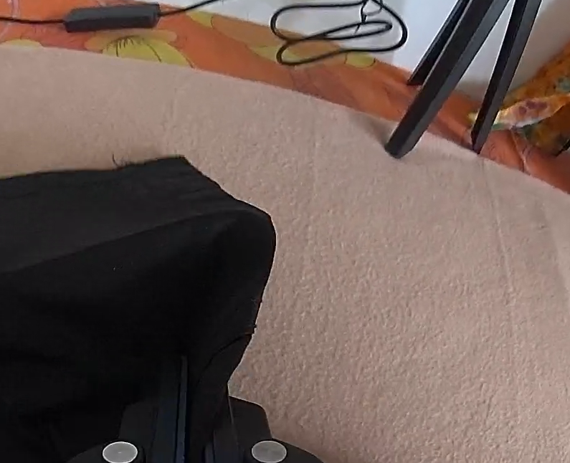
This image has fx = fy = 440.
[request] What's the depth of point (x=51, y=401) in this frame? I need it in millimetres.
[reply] Estimated at 123 millimetres.
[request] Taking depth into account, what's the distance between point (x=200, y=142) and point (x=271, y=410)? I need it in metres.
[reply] Around 0.14 metres, point to point.
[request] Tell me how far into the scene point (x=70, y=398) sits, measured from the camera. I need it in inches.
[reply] About 5 inches from the camera.
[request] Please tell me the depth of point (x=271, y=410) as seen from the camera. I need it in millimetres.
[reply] Looks like 156 millimetres.
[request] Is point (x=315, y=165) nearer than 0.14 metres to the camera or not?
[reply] no
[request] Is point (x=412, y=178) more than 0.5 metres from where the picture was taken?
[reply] no
